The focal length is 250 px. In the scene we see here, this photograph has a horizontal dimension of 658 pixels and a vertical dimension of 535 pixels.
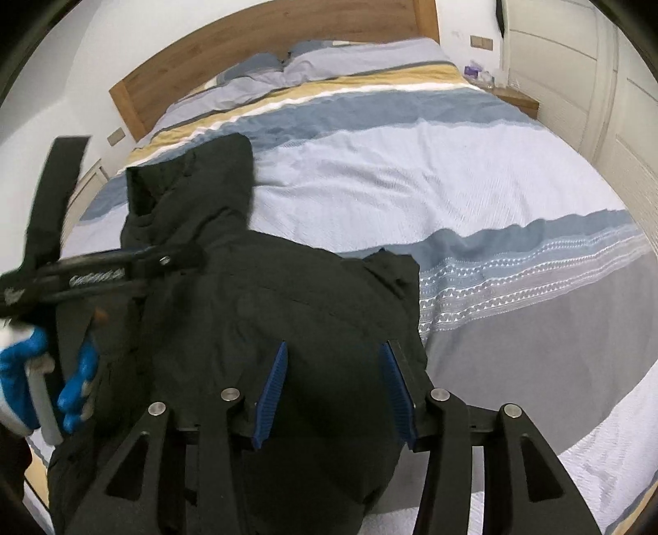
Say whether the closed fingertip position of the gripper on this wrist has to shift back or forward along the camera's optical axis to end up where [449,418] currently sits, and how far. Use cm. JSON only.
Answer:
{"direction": "back", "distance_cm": 6.8}

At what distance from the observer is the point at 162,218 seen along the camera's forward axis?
26.9cm

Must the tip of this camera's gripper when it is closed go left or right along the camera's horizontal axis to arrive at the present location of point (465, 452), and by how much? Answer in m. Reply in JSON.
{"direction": "right", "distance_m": 0.033}

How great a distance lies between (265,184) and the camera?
0.386 metres

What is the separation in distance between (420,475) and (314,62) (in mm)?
1143

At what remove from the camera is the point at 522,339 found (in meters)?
0.178

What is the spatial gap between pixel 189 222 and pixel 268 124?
0.431m

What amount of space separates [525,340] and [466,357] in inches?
2.52

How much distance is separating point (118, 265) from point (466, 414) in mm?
174

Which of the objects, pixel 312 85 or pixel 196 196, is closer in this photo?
pixel 196 196

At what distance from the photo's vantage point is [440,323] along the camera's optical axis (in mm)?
207

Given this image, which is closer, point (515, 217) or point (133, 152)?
point (515, 217)

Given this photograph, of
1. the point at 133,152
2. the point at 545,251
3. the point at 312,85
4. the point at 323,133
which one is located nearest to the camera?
the point at 545,251

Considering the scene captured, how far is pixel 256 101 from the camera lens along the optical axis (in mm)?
748

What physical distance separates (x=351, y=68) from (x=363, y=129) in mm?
569

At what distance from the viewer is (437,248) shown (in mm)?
244

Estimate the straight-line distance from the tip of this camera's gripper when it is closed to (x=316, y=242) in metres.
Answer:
0.178

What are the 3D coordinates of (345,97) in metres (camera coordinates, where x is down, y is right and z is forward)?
(-0.524, 0.032, 0.593)

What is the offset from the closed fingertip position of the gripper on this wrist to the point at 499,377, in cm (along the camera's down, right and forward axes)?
(4.5, 13.6, 3.9)

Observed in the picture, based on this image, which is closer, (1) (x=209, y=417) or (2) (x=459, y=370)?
(1) (x=209, y=417)

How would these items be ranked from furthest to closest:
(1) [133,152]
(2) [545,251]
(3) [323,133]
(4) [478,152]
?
(1) [133,152] → (3) [323,133] → (4) [478,152] → (2) [545,251]

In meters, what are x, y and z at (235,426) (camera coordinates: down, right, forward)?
(0.043, -0.029, 0.061)

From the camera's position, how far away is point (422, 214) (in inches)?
10.97

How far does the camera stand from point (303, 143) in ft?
1.446

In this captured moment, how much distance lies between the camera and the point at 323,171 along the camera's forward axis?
36.6 centimetres

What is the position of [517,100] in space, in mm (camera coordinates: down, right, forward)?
(-884, 902, 758)
